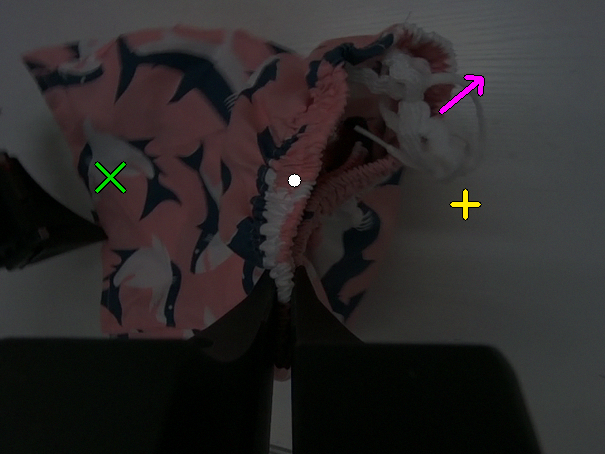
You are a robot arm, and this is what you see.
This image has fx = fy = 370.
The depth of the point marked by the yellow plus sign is 299 mm.
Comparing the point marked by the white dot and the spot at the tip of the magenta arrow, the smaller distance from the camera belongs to the point marked by the white dot.
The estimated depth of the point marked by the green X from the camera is 401 mm.
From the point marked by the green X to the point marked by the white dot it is 341 mm.
